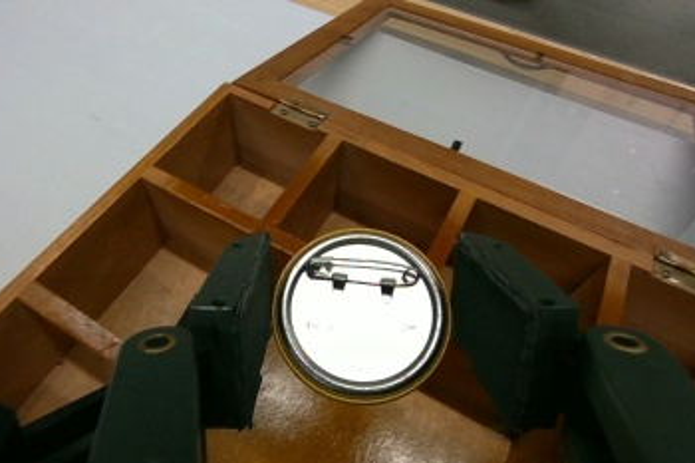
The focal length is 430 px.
Q: gripper aperture needed for the round pin badge (mm)?
A: 36 mm
Q: Quick one: depth of the round pin badge (mm)?
A: 89 mm
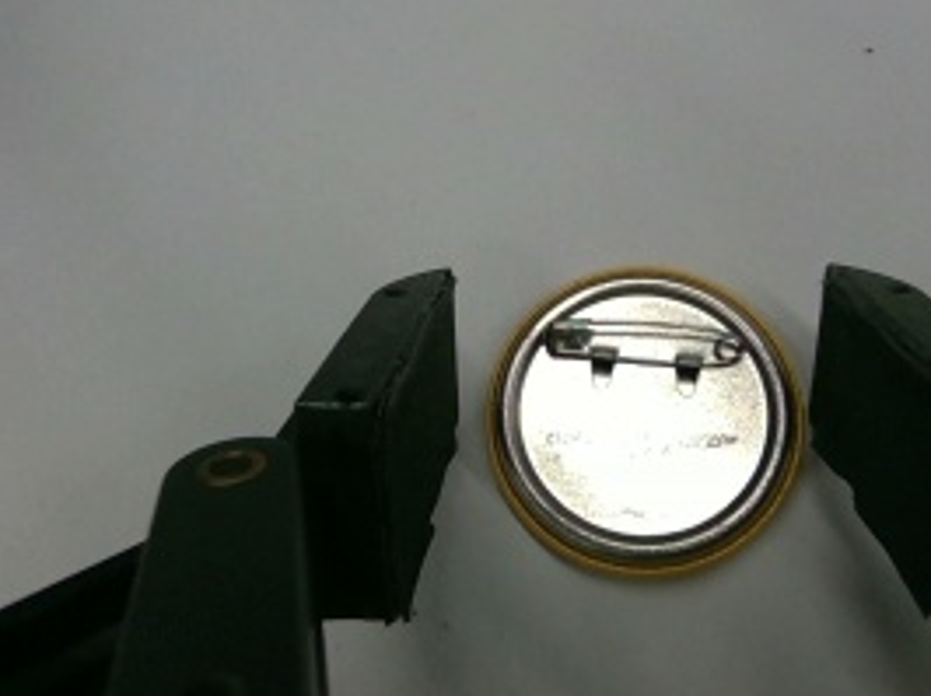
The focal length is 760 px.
Q: gripper aperture needed for the pin badge (mm)?
A: 42 mm
Q: Quick one: depth of the pin badge (mm)?
A: 106 mm
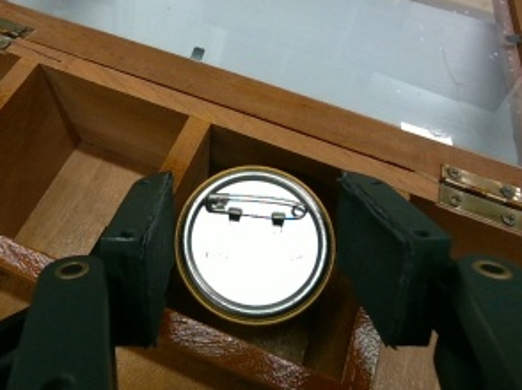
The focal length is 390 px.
Q: Quick one: depth of the round pin badge (mm)?
A: 91 mm
